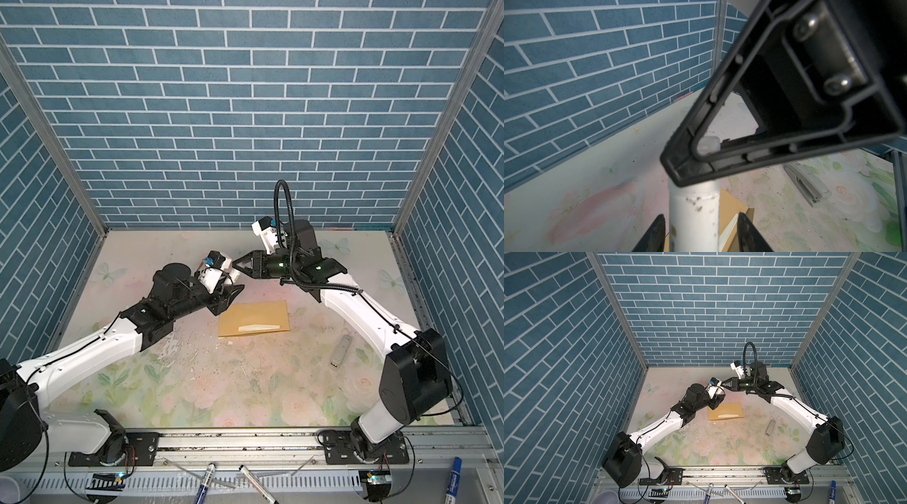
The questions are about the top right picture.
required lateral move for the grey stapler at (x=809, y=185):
right
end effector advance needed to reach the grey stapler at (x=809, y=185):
18.6 centimeters
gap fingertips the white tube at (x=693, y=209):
3.2 centimeters
